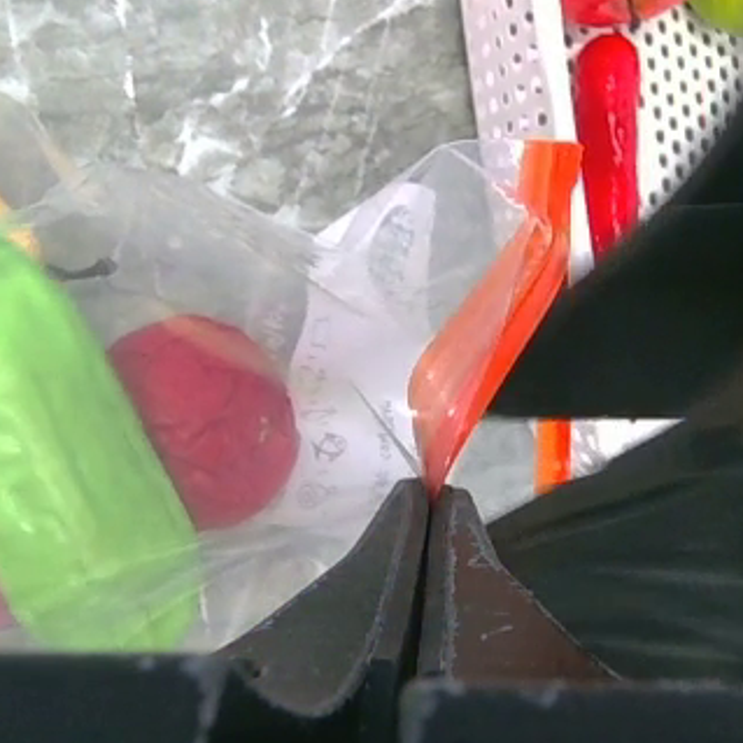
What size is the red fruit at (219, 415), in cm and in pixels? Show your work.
True size ≈ 6.6 cm
Endpoints: (170, 320), (265, 505)
Apparent size = sqrt((265 - 170)^2 + (505 - 320)^2) = 208 px
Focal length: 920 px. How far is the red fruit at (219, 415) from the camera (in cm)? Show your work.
Depth = focal length * true size / apparent size = 920 * 6.6 / 208 = 29.2 cm
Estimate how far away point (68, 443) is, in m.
0.240
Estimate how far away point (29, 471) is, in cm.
23.2
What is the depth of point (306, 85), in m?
0.359
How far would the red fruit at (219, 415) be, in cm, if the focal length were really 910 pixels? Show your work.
Depth = focal length * true size / apparent size = 910 * 6.6 / 208 = 28.9 cm
